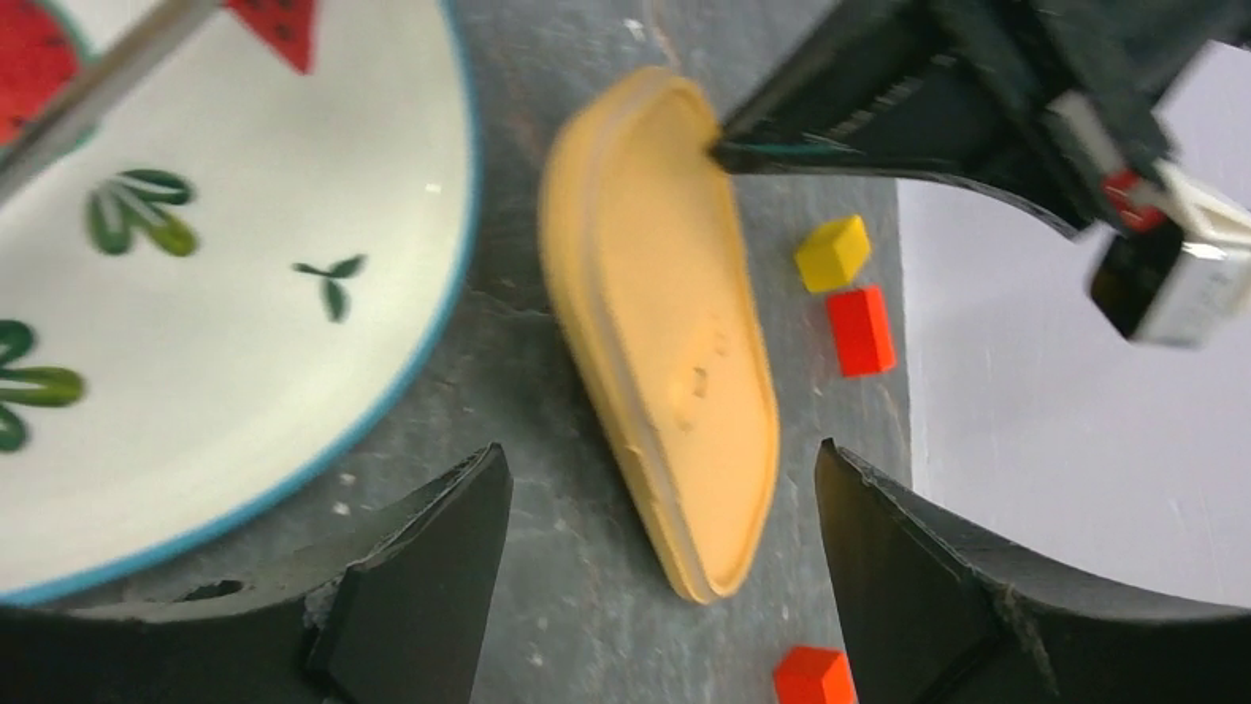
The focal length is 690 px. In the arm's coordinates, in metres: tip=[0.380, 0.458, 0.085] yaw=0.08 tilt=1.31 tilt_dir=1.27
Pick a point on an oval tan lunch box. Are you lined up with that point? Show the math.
Oval tan lunch box: at (641, 233)
Going straight down, the gripper lands at: (463, 475)
Error right in the image ≈ 0.019 m
Error up in the image ≈ 0.066 m
Image right, in the arm's axes = (cos(yaw), sin(yaw)) = (cos(0.08), sin(0.08)) = (0.997, 0.080)
Image up, in the arm's axes = (-sin(yaw), cos(yaw)) = (-0.080, 0.997)
Move = error right × image right + error up × image up = 0.019 × (0.997, 0.080) + 0.066 × (-0.080, 0.997) = (0.014, 0.067) m
Target = tip + move = (0.380, 0.458) + (0.014, 0.067) = (0.394, 0.525) m
Distance to move = √(0.014² + 0.067²) = 0.068 m
Lined up (within 0.02 m)? 0.068 ≥ 0.02, so no
